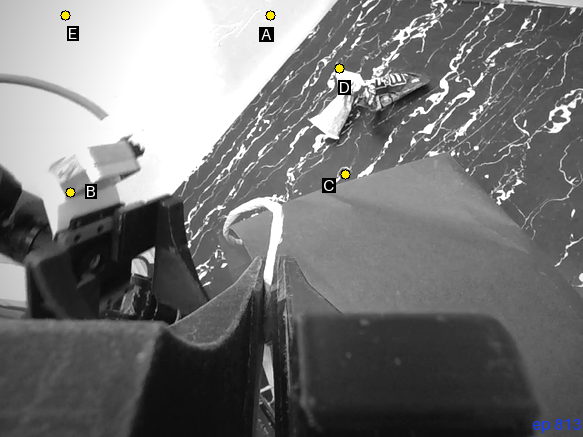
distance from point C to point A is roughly 44 cm
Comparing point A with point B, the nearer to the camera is point B.
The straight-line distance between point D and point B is 60 cm.
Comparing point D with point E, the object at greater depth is point D.
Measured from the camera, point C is 58 cm away.
